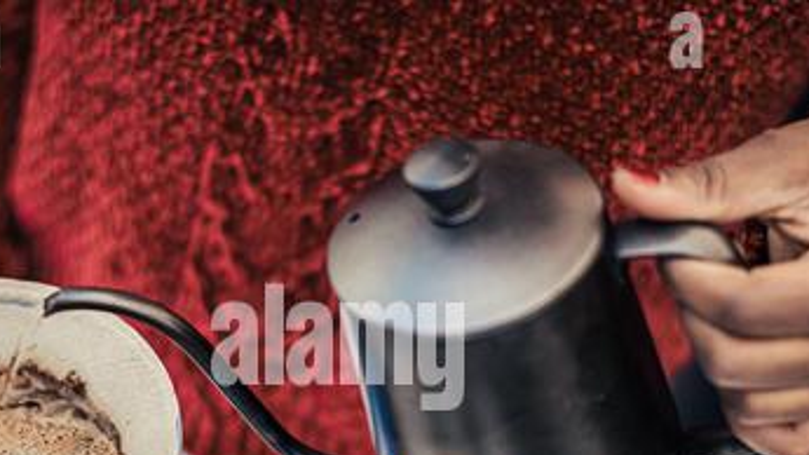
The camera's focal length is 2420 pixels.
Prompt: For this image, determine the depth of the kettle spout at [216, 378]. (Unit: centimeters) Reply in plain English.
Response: It's roughly 79.8 cm from the lens.

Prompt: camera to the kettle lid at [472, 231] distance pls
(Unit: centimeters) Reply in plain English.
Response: It's roughly 73.2 cm from the lens.

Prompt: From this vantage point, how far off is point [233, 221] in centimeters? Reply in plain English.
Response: Somewhere near 98.6 cm.

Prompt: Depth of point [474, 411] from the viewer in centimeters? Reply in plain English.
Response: It's about 75.1 cm away.

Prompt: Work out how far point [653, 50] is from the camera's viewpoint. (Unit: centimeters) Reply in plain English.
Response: Roughly 93.6 cm from the viewpoint.

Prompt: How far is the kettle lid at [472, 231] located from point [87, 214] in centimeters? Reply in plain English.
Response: Somewhere around 33.2 cm.

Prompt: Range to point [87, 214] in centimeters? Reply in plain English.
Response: Depth: 102.9 cm.

